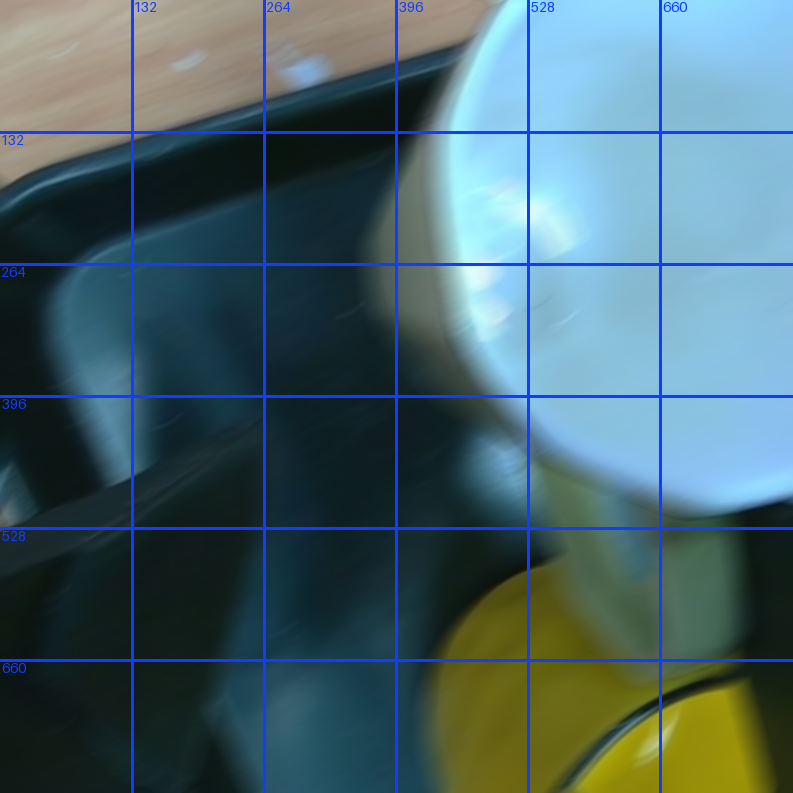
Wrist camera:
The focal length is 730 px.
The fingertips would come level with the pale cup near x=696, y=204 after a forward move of 1.7 cm.
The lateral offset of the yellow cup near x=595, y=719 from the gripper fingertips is 2.2 cm right.
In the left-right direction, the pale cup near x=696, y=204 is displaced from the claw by 3.6 cm right.
